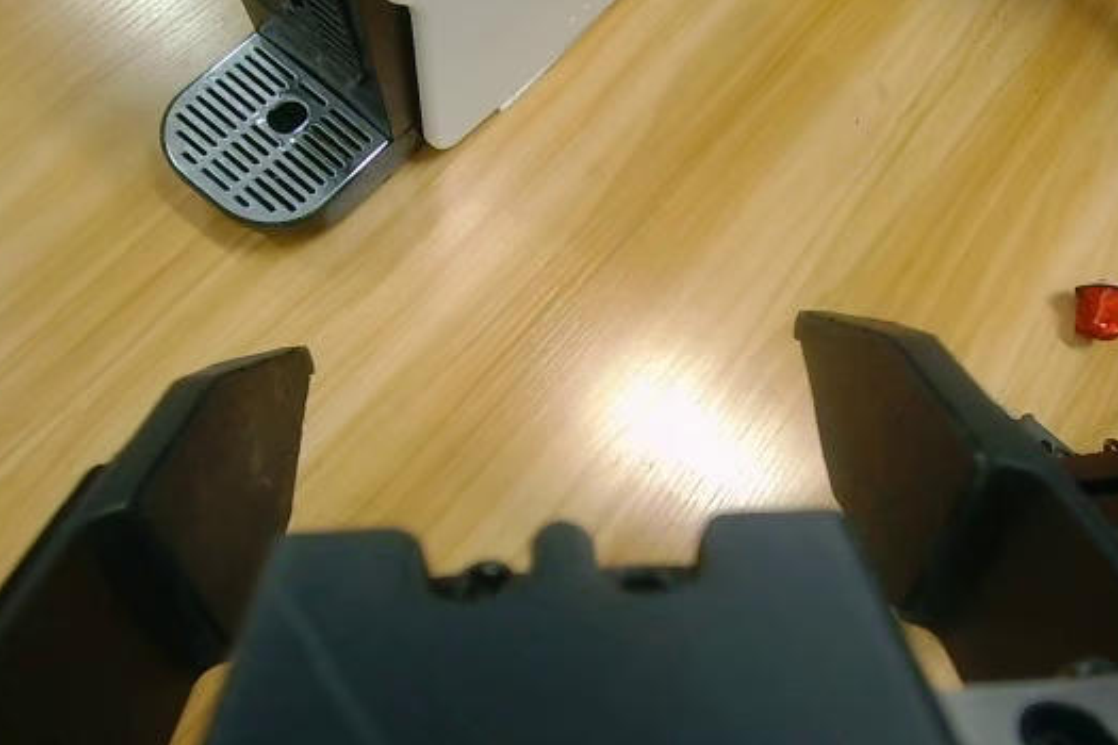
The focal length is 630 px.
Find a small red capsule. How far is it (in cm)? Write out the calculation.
Position in the image: (1112, 307)
Opposite edges: (1112, 284), (1112, 339)
Size in the image = 339 - 284 = 55 px
Physical size ≈ 3.0 cm
Depth = focal length × physical size / size in the image = 630 × 3.0 / 55 = 34.4 cm
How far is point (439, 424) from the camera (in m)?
0.30
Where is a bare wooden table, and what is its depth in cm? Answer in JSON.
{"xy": [701, 226], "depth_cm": 33.9}
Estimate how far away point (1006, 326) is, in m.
0.35
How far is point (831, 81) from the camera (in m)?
0.37
